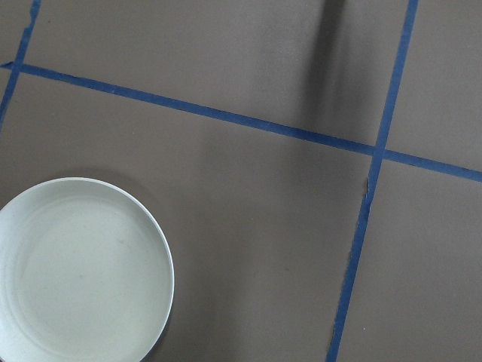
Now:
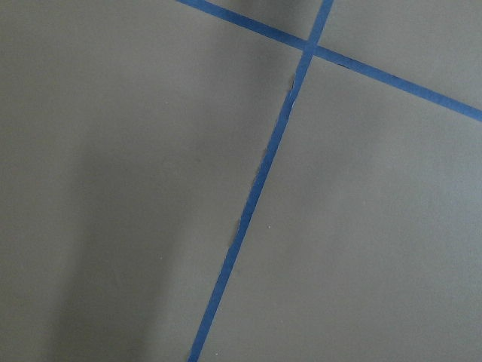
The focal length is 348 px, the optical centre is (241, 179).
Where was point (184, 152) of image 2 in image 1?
[274, 263]
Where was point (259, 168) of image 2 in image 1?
[346, 271]
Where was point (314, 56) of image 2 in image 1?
[383, 160]
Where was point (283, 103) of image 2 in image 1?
[361, 207]
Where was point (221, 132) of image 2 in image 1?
[306, 240]
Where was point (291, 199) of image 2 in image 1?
[381, 298]
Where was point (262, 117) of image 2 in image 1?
[342, 222]
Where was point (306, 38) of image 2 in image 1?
[374, 144]
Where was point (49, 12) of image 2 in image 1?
[141, 152]
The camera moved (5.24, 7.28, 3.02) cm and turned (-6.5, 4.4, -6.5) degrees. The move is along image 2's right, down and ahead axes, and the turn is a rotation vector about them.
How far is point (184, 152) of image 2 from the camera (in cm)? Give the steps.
In image 1: (274, 263)
Lens distortion: small
With the camera's turn undone = (274, 263) rotated by (6.5, -4.4, 6.5) degrees = (240, 224)
Disparity in y = 224 - 152 = 72 px
Pixels from centre = 224 - 179 = 45 px
Depth = (focal length * move down - pixels from centre * move ahead) / disparity = (348 * 7.28 - 45 * 3.02) / 72 = (2533.44 - 135.9) / 72 = 2397.54 / 72 = 33.3 cm
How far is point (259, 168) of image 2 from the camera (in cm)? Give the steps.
In image 1: (346, 271)
Lens distortion: small
With the camera's turn undone = (346, 271) rotated by (6.5, -4.4, 6.5) degrees = (307, 238)
Disparity in y = 238 - 168 = 70 px
Pixels from centre = 238 - 179 = 59 px
Depth = (focal length * move down - pixels from centre * move ahead) / disparity = (348 * 7.28 - 59 * 3.02) / 70 = (2533.44 - 178.18) / 70 = 2355.26 / 70 = 33.6 cm
